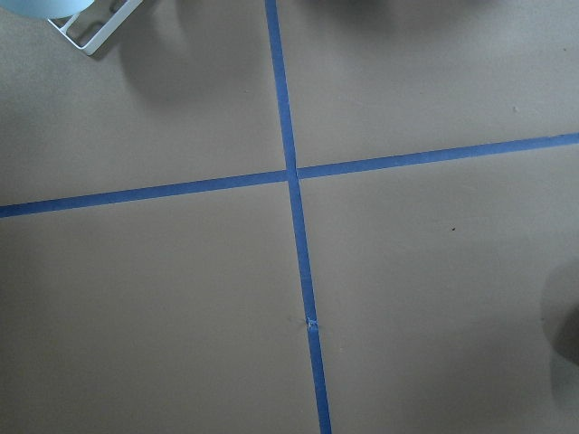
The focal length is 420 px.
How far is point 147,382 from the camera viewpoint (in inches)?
14.59

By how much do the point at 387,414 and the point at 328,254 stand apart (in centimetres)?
15.2

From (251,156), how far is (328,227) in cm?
9.3

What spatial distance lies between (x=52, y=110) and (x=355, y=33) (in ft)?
0.91

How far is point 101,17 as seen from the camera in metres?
0.37

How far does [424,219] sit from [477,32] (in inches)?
6.92

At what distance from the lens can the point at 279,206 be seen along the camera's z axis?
37.4cm

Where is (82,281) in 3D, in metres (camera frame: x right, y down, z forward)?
(-0.182, 0.055, 0.370)

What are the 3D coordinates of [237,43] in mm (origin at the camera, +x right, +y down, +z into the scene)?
(-47, -156, 374)

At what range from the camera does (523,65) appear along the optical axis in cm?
37.9

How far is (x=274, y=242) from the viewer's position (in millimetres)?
374

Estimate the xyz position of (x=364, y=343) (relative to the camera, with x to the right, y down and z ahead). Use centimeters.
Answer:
(6.6, 11.0, 37.5)

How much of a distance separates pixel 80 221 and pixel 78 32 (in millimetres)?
165

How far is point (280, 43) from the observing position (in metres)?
0.37

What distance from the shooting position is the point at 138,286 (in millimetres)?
371

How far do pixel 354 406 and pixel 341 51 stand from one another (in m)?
0.32

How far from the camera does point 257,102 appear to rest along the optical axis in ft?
1.23

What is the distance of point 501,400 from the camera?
0.38 m
